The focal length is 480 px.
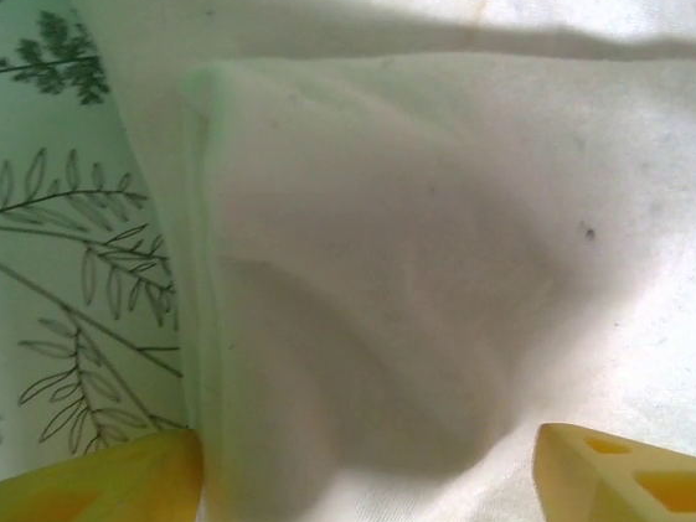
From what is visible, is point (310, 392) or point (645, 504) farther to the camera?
point (310, 392)

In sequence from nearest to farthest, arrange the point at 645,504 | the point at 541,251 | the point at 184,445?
the point at 645,504 → the point at 184,445 → the point at 541,251

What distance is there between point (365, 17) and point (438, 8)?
18 millimetres

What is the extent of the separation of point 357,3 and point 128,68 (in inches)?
1.87

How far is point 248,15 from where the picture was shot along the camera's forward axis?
0.311ft

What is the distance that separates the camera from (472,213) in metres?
0.11

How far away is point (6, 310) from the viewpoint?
3.37 inches

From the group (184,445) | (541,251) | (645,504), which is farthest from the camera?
(541,251)

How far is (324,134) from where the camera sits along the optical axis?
96 mm

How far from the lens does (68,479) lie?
0.07 metres

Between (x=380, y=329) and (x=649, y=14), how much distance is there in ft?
0.35

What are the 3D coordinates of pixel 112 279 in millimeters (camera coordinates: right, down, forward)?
(-44, 4, 91)

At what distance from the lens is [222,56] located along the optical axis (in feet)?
0.31

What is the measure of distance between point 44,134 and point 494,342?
3.95 inches

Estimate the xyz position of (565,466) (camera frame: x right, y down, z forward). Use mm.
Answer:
(37, 35, 80)

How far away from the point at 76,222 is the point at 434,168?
2.76 inches

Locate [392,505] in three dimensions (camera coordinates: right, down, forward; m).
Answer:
(0.010, 0.055, 0.107)

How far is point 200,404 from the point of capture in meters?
0.10

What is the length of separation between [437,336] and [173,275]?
57mm

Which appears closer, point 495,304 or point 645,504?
point 645,504

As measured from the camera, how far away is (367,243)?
0.327 ft

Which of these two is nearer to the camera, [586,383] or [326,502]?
[326,502]

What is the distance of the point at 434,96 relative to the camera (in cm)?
10.5
